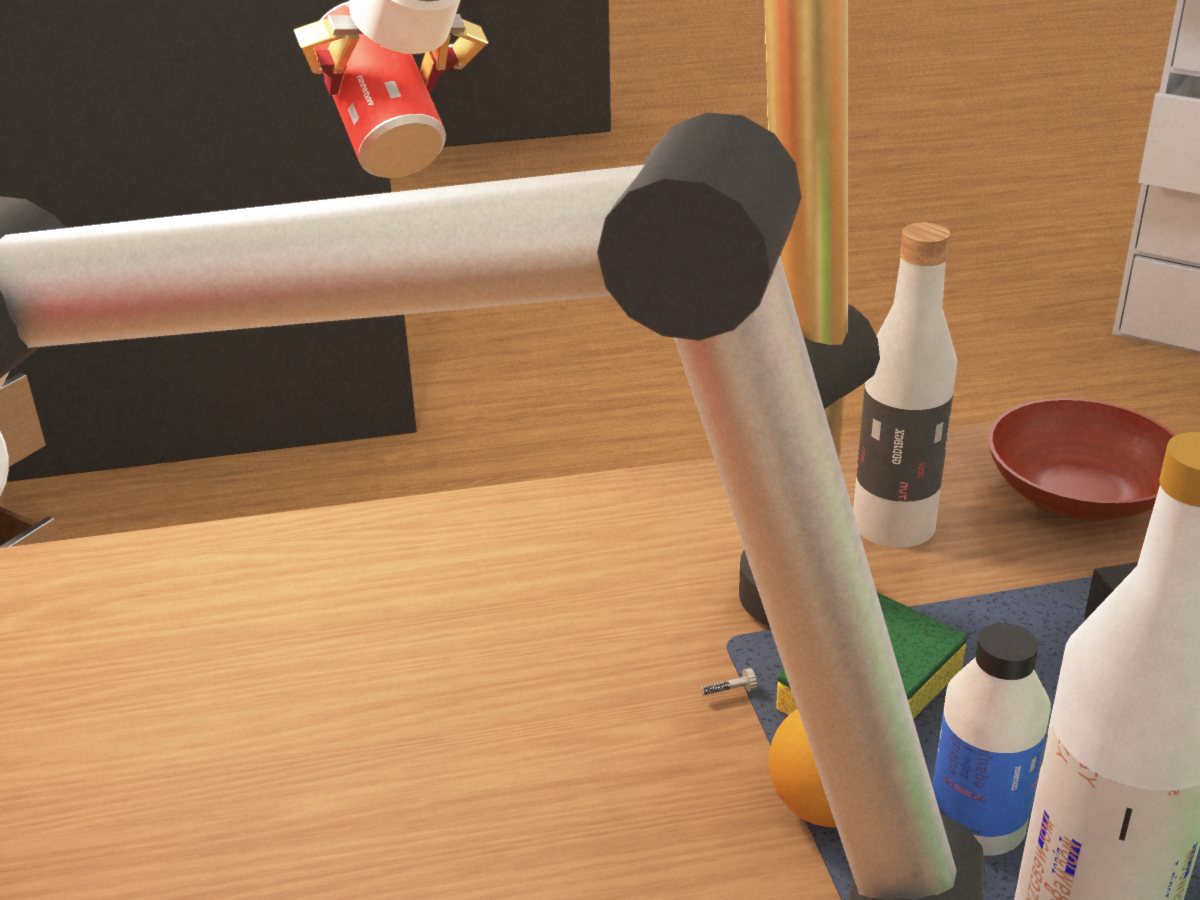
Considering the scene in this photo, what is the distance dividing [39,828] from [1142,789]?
0.593 metres

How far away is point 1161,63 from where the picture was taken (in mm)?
3906

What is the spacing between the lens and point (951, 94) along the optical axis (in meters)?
3.733

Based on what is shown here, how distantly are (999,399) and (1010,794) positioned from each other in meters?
1.764

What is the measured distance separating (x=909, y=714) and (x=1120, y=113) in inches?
133.07

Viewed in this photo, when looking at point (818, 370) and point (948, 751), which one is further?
point (818, 370)

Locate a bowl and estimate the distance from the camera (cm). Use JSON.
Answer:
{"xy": [1081, 456], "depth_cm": 111.2}

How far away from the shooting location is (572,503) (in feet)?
3.551

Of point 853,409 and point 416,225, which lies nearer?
point 416,225

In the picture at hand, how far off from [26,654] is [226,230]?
55.6 centimetres

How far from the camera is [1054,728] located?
2.161 ft

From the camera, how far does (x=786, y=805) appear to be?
800 millimetres

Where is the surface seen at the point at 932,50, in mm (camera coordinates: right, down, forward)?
(934, -1122, 4042)

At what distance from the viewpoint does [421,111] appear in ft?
3.355

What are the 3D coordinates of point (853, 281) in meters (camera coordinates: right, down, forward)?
(0.499, -0.332, 2.833)

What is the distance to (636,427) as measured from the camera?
2394 mm

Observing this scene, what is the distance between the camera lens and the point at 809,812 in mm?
783
